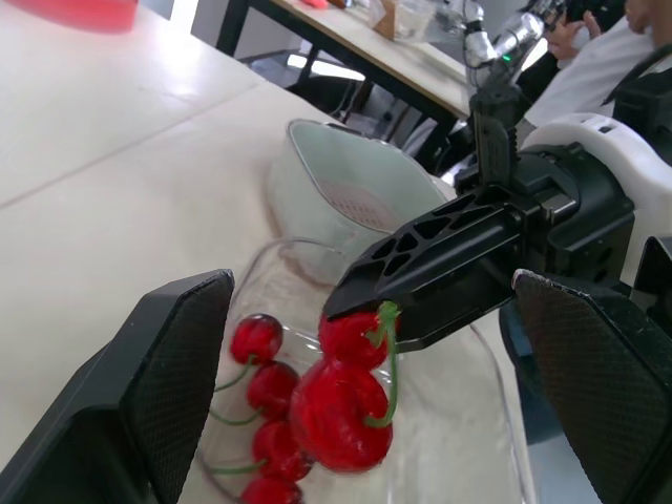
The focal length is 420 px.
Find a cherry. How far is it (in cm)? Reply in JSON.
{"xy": [274, 445], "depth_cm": 19.4}
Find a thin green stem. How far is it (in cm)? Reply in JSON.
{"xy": [389, 312], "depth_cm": 12.0}
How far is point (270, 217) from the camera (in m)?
0.359
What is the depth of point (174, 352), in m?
0.067
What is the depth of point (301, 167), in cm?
30.0
